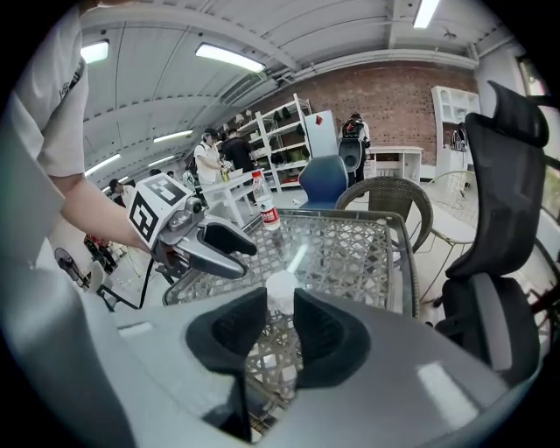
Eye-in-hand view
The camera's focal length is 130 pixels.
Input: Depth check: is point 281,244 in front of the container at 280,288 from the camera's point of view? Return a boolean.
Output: false
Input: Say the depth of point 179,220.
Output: The camera is 0.155 meters from point 179,220.
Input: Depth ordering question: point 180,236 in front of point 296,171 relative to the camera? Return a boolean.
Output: true
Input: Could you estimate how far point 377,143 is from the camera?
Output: About 2.153 meters.
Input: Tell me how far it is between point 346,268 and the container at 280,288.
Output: About 0.186 meters.
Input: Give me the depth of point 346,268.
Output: The depth is 0.293 meters.
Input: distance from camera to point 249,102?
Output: The depth is 2.834 meters.
